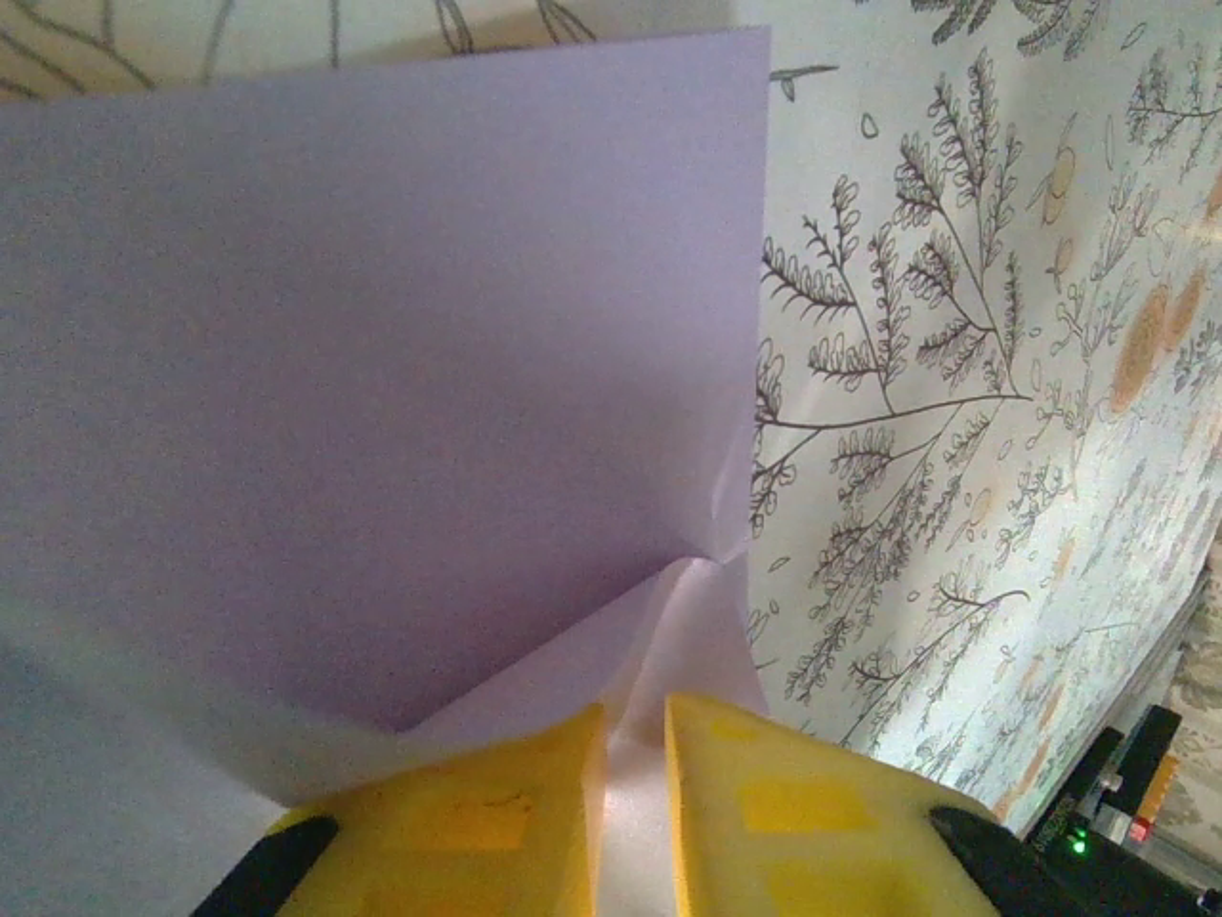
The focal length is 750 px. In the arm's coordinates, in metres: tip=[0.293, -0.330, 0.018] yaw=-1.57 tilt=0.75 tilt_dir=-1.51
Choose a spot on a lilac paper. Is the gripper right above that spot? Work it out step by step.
Lilac paper: pixel (375, 371)
Where the gripper would land: (631, 731)
Offset right in the picture ≈ -0.025 m
Offset up in the picture ≈ 0.052 m
Picture right, in the arm's axes = (cos(yaw), sin(yaw)) = (cos(-1.57), sin(-1.57)) = (0.001, -1.000)
Picture up, in the arm's axes = (-sin(yaw), cos(yaw)) = (1.000, 0.001)
Move = offset right · picture right + offset up · picture up = -0.025 · (0.001, -1.000) + 0.052 · (1.000, 0.001) = (0.052, 0.025) m
Goal = tip + move = (0.293, -0.330) + (0.052, 0.025) = (0.345, -0.305) m
Length of the move = √(0.052² + 0.025²) = 0.058 m
Lined up (within 0.02 m)? 0.058 ≥ 0.02, so no
